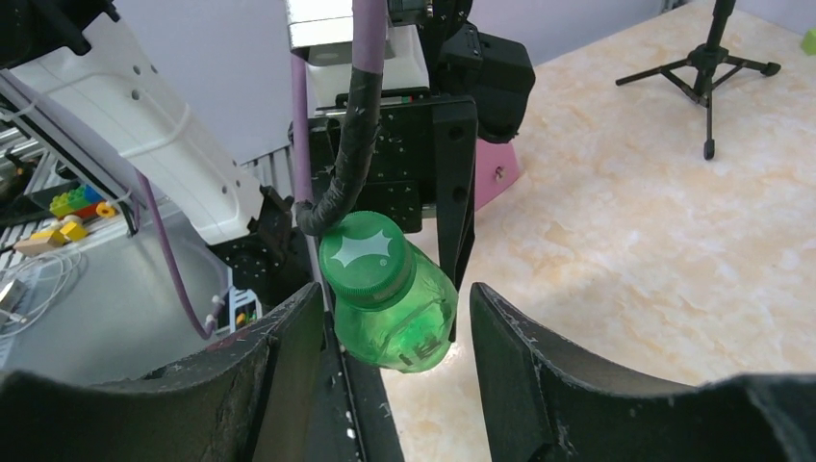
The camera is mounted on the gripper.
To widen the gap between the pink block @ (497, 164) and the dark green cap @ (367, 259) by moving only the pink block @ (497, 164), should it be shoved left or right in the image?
right
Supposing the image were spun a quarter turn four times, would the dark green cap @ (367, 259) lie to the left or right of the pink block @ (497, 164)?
left
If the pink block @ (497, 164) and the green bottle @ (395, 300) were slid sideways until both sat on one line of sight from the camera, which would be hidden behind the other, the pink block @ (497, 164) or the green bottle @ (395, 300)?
the pink block
